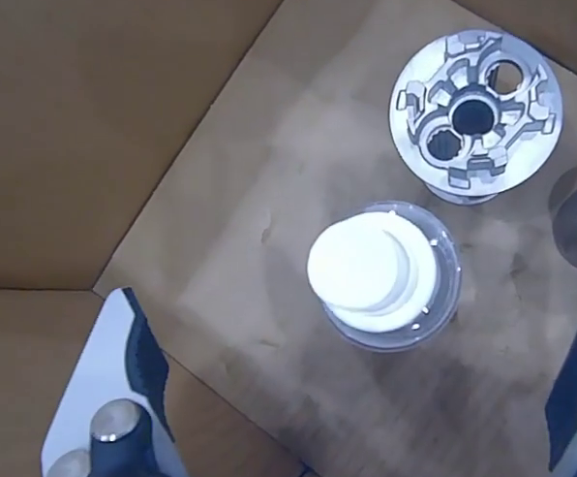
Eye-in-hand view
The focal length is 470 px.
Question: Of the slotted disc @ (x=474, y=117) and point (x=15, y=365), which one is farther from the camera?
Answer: point (x=15, y=365)

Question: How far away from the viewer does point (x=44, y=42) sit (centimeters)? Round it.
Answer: about 17 centimeters

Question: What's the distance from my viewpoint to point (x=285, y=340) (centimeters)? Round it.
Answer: about 23 centimeters

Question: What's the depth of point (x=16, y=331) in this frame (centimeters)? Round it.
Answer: about 20 centimeters

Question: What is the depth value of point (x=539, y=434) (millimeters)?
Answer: about 185 millimeters

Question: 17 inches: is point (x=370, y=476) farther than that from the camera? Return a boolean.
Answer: false

